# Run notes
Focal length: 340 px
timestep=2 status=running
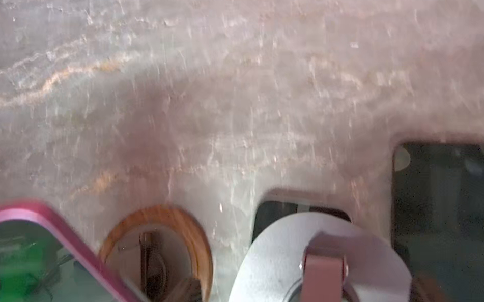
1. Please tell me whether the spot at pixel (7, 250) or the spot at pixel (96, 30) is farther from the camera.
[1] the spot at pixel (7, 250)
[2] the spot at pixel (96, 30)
2
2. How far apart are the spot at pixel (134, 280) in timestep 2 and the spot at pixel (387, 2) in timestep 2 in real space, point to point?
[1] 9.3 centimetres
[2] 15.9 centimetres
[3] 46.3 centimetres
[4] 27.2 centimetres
4
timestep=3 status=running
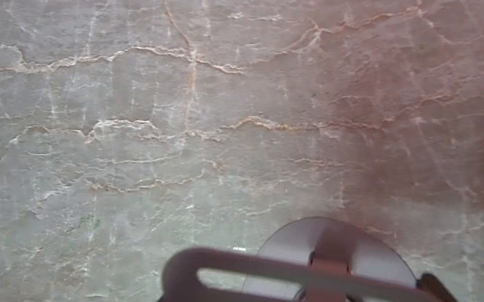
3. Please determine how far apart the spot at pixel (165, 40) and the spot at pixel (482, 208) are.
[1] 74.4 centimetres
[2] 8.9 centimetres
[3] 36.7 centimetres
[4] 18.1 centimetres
4
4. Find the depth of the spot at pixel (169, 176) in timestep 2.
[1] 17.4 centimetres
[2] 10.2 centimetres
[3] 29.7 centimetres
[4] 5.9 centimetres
3
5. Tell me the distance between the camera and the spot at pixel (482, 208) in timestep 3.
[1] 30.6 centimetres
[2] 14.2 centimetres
2
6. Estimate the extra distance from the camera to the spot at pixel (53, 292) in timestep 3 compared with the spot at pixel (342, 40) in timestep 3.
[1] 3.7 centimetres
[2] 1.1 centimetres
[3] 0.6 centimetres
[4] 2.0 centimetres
1
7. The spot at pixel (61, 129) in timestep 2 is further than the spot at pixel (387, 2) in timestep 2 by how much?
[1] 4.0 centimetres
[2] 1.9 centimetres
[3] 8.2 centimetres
3
